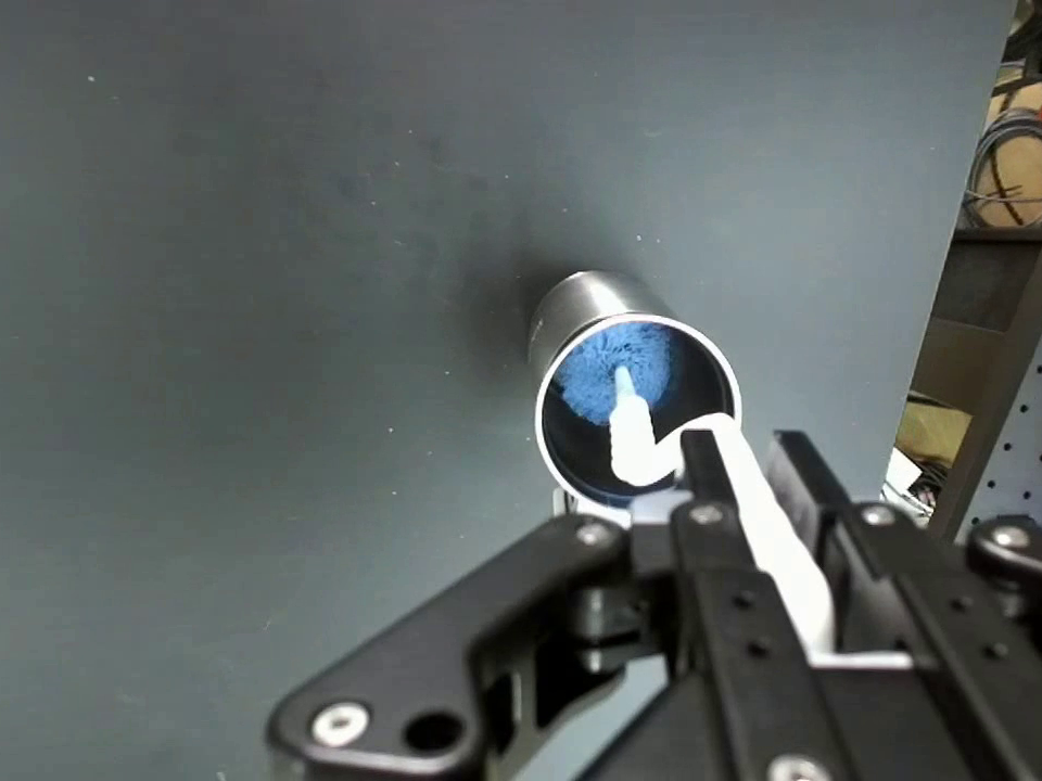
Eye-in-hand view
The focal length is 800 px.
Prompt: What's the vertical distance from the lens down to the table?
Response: 54 centimeters.

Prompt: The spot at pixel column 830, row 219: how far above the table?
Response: 0 centimeters.

